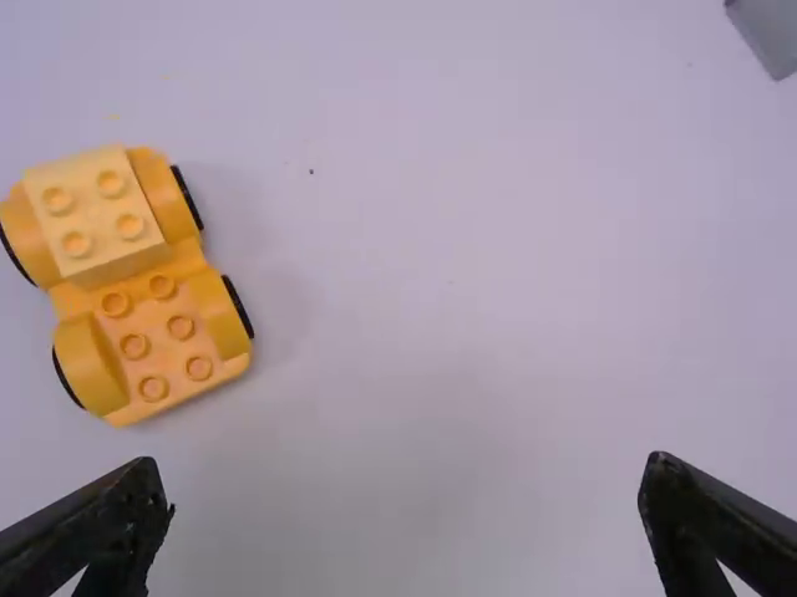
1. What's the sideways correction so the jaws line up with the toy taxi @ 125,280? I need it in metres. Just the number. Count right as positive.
-0.096
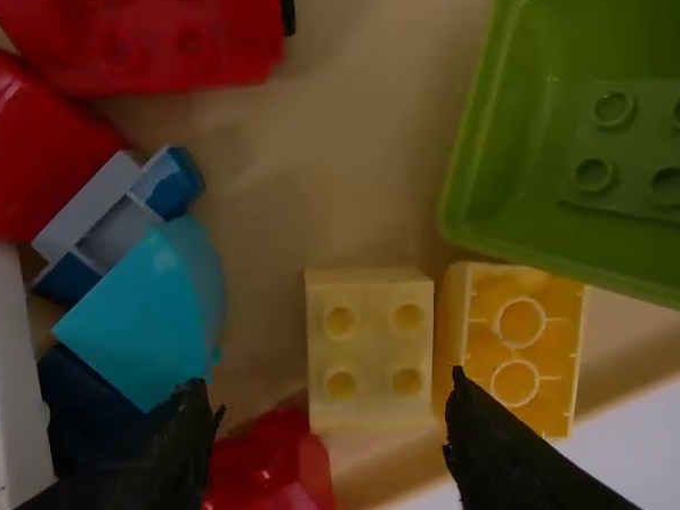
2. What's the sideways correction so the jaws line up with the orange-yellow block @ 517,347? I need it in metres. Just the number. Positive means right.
+0.049
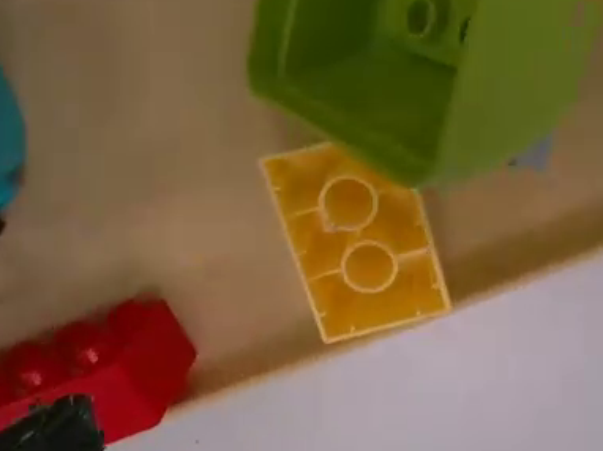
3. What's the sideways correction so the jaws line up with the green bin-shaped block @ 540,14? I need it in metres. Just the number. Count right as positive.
+0.022
